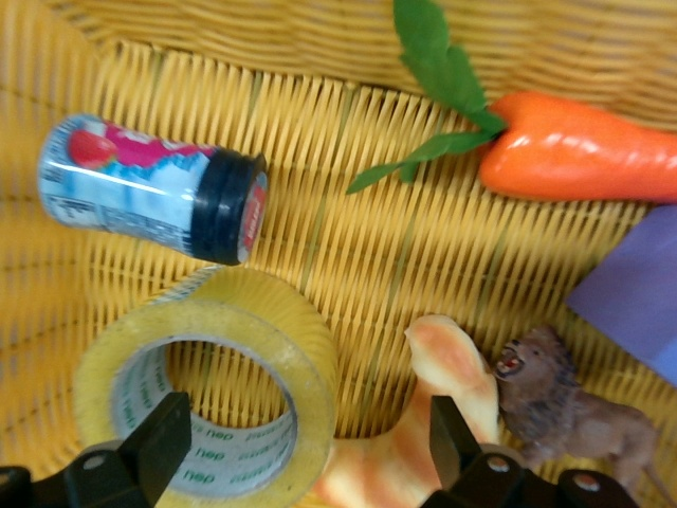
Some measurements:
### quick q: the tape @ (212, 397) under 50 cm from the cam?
Yes

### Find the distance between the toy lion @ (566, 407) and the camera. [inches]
7.2 in

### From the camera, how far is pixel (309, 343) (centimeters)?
17.8 cm

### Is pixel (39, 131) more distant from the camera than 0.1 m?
Yes

